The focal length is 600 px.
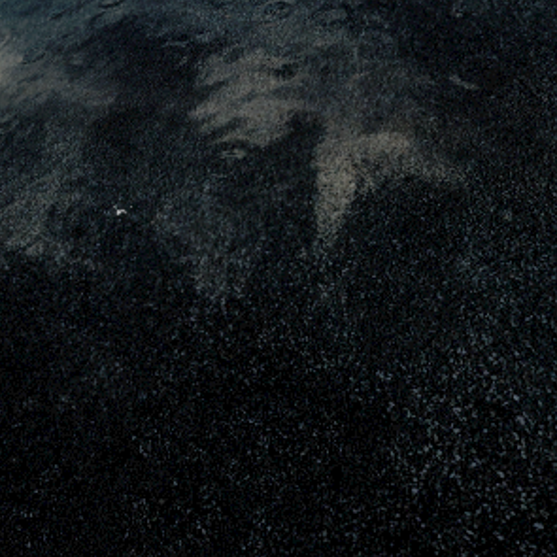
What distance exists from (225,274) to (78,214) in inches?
31.3

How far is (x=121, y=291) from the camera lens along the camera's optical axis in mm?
2212

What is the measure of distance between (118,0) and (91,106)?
1101mm

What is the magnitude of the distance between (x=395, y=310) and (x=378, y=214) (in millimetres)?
388

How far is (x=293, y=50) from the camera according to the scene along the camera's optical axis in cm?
286

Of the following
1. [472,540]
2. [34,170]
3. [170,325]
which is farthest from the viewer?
[34,170]

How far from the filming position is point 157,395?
1945mm

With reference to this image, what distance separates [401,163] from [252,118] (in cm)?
70

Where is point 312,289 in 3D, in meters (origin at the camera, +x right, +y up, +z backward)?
(0.09, -0.03, -2.07)

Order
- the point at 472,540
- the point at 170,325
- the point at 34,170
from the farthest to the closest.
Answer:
the point at 34,170
the point at 170,325
the point at 472,540

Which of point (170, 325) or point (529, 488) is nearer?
point (529, 488)

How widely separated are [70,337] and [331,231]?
1.01 meters

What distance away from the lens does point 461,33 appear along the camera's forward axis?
8.74 feet

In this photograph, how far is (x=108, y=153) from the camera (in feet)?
8.86

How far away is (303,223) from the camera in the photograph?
2.23 metres

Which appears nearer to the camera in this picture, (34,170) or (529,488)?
(529,488)

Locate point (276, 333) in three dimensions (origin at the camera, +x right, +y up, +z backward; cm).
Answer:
(-3, -16, -200)

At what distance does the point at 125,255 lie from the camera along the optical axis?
2.31 meters

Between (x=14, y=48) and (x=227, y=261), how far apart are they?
8.20ft

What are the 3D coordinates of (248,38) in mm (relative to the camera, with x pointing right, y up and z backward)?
(-162, 1237, -3001)

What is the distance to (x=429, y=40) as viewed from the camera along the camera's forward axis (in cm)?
268

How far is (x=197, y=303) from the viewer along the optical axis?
212cm
